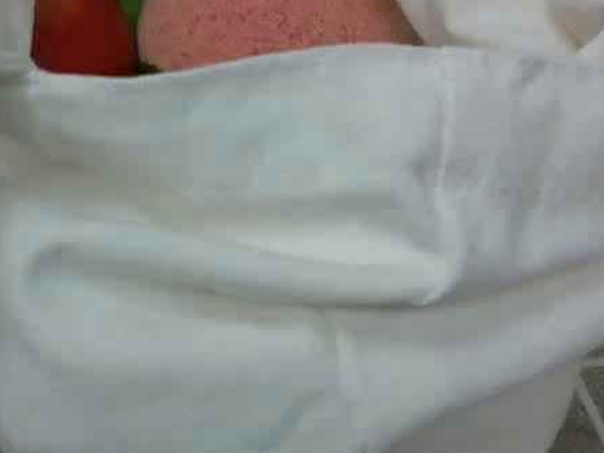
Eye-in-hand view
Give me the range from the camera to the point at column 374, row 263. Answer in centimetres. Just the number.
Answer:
22.6
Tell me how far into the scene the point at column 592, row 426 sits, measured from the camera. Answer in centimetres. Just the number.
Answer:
32.3
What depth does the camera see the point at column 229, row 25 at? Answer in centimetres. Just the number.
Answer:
31.3
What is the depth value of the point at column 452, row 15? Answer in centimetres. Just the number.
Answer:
30.2
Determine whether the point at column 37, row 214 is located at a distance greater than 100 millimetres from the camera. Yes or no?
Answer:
Yes
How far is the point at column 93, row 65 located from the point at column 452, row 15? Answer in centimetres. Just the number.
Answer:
8.9
